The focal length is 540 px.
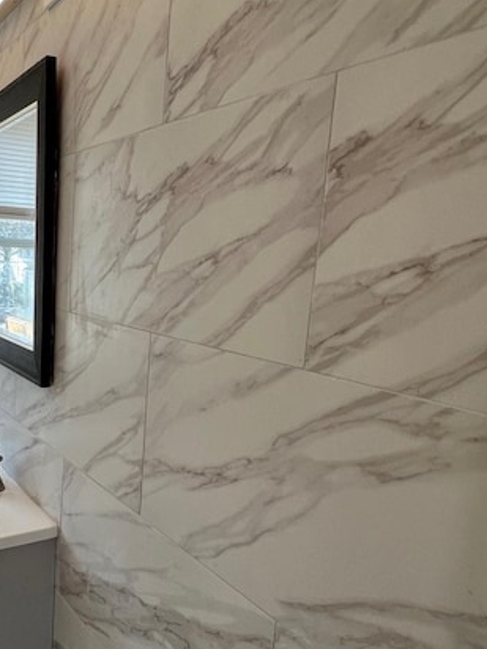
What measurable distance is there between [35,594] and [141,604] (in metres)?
0.42

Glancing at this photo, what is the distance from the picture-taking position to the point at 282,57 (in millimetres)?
701

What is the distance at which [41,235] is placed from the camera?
3.86 feet

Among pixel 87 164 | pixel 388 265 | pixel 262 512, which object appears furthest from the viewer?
pixel 87 164

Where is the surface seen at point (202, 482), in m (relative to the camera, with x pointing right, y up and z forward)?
(-0.07, -0.24, 0.80)

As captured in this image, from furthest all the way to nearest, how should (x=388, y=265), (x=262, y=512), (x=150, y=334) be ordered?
(x=150, y=334) > (x=262, y=512) > (x=388, y=265)

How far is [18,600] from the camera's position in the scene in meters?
1.14

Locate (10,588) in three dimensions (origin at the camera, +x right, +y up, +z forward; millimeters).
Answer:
(-538, -610, 1122)

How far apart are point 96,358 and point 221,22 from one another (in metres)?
0.61

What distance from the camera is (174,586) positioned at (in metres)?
0.85

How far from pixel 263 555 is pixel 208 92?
0.65 m

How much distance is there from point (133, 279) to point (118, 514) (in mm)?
444

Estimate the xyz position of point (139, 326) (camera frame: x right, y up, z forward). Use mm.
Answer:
(-189, -7, 930)

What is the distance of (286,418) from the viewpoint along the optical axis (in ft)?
2.23

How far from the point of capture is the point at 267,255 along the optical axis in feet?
2.33

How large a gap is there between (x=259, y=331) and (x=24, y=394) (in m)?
0.89

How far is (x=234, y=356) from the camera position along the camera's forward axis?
751 millimetres

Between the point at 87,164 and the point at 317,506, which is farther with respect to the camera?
the point at 87,164

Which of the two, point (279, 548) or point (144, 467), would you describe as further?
point (144, 467)

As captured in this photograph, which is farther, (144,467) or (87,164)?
(87,164)

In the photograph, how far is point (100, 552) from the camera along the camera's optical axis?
1.03 metres

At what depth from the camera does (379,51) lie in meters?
0.60

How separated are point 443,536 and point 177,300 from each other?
494mm
